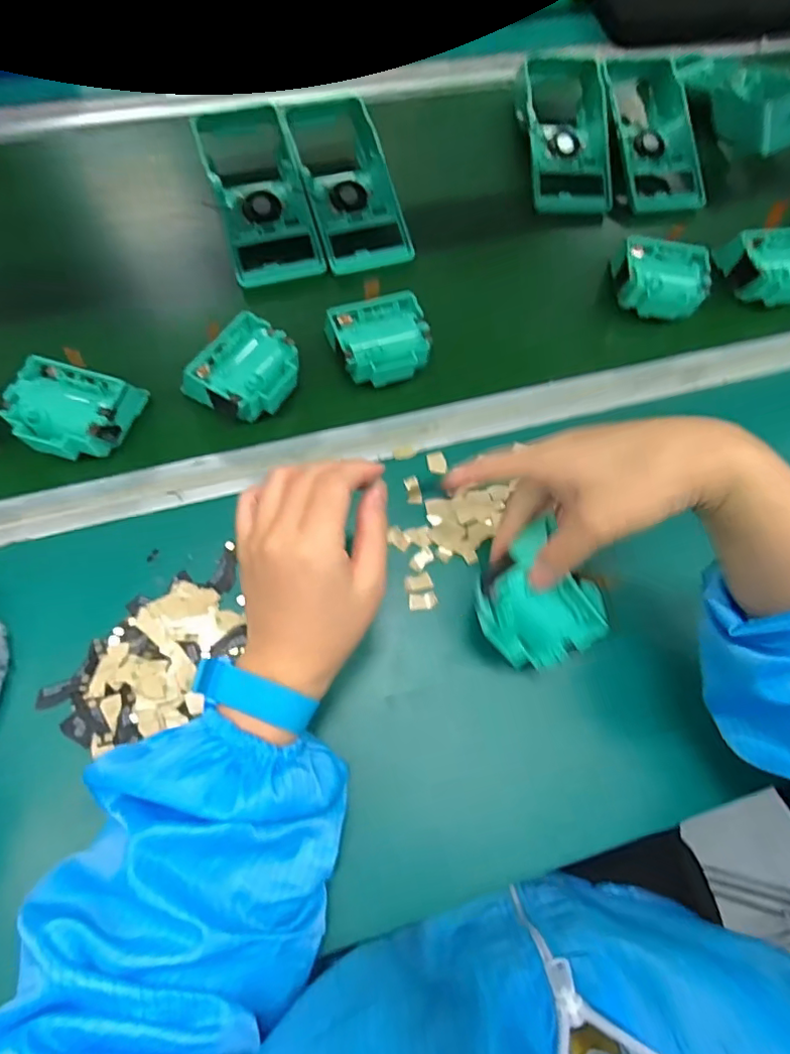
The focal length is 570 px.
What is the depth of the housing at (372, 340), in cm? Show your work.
Opposite edges: (334, 351), (430, 329)
Physical size ≈ 8.1 cm
Apparent size = √((430 - 334)² + (351 - 329)²) = 98 px
Distance from the camera = focal length × physical size / apparent size = 570 × 8.1 / 98 = 47.1 cm
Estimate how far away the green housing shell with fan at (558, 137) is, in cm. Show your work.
Opposite edges: (559, 58), (567, 216)
Physical size ≈ 16.1 cm
Apparent size = √((567 - 559)² + (216 - 58)²) = 158 px
Distance from the camera = focal length × physical size / apparent size = 570 × 16.1 / 158 = 58.1 cm
